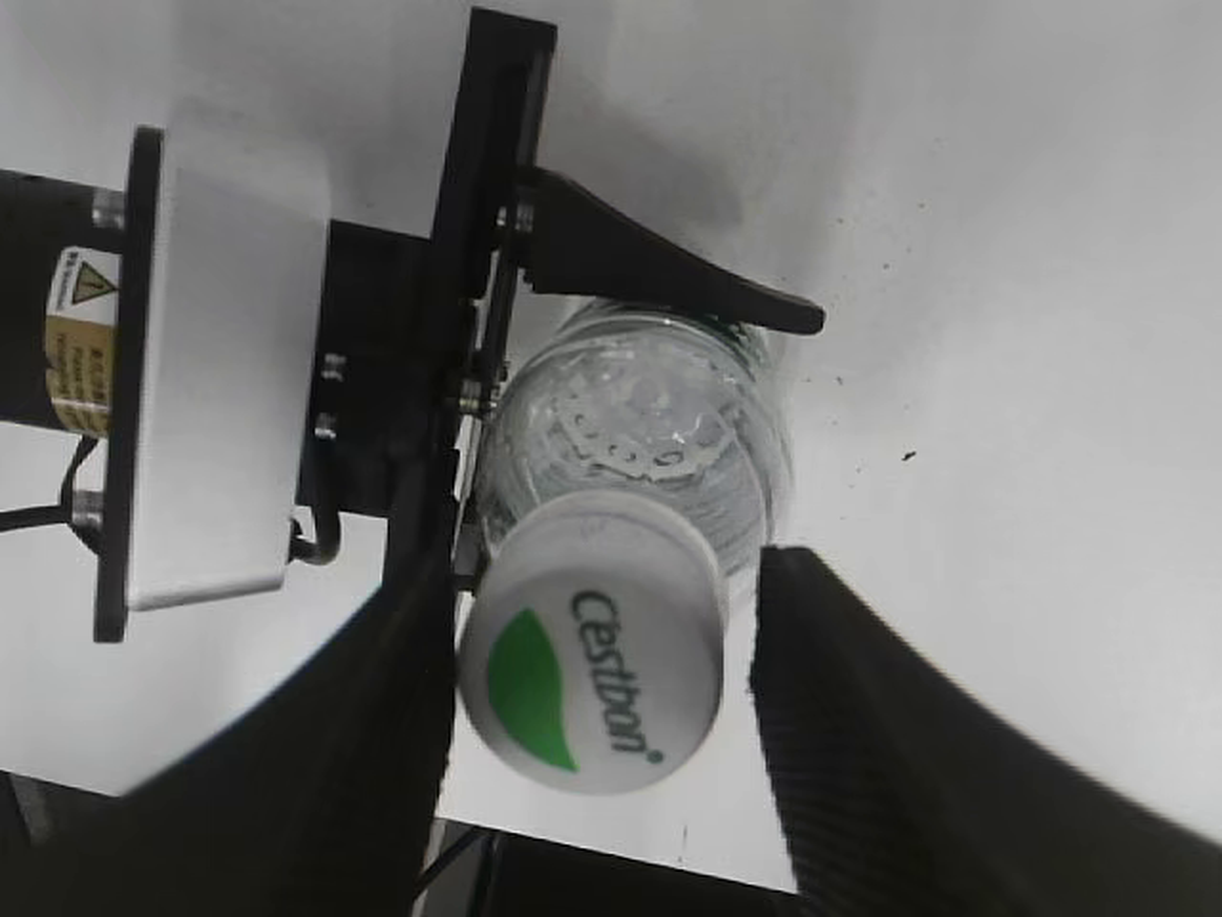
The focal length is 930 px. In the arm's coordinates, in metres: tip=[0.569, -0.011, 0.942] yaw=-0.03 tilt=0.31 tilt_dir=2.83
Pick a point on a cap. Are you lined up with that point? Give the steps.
Cap: pixel (594, 660)
Going straight down, the gripper lands at: (607, 619)
Offset right in the image: about 0.002 m
Offset up in the image: about 0.003 m
Image right, in the arm's axes = (cos(yaw), sin(yaw)) = (cos(-0.03), sin(-0.03)) = (1.000, -0.030)
Image up, in the arm's axes = (-sin(yaw), cos(yaw)) = (0.030, 1.000)
Move = offset right * image right + offset up * image up = 0.002 * (1.000, -0.030) + 0.003 * (0.030, 1.000) = (0.002, 0.003) m
Goal = tip + move = (0.569, -0.011) + (0.002, 0.003) = (0.571, -0.008) m
Length of the move = sqrt(0.002^2 + 0.003^2) = 0.004 m
Lined up (within 0.02 m)? 0.004 < 0.02, so yes
